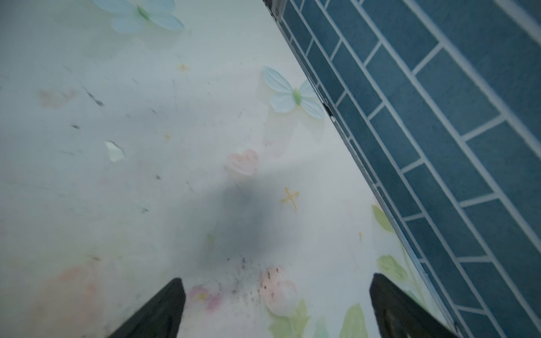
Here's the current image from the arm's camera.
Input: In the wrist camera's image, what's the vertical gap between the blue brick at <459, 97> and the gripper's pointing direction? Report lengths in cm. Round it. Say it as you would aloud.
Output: Six centimetres up
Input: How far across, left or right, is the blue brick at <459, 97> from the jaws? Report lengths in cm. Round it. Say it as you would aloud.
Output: Twenty centimetres to the right
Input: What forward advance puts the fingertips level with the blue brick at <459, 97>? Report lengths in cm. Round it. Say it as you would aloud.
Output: Sixteen centimetres
